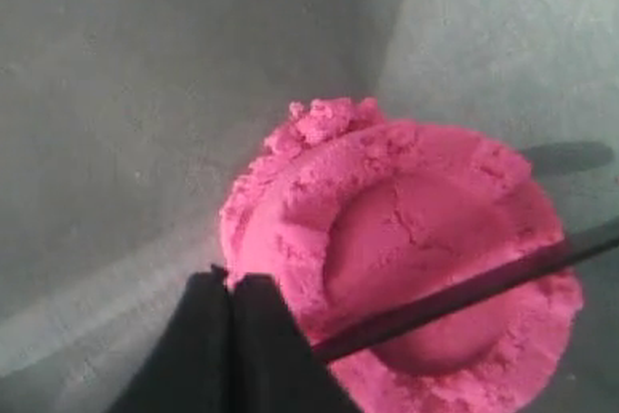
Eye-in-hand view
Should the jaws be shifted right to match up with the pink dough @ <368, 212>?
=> yes
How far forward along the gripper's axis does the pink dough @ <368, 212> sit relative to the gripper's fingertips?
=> 4.5 centimeters
